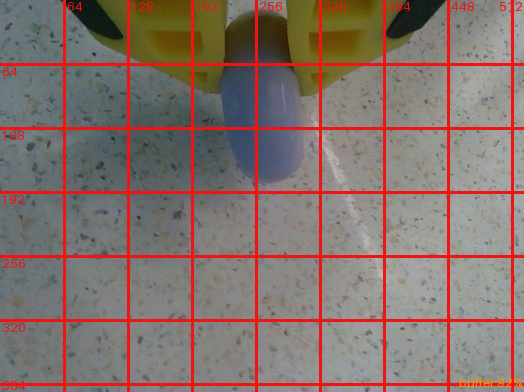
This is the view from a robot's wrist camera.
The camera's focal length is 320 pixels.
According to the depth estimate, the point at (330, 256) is 6 inches from the camera.
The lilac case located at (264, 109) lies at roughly 3 inches from the camera.
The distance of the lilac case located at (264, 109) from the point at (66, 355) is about 4 inches.
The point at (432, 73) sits 7 inches from the camera.
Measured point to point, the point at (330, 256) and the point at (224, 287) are 2 inches apart.
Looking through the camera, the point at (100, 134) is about 5 inches away.
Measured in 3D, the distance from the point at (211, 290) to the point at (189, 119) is 3 inches.
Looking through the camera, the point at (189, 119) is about 5 inches away.
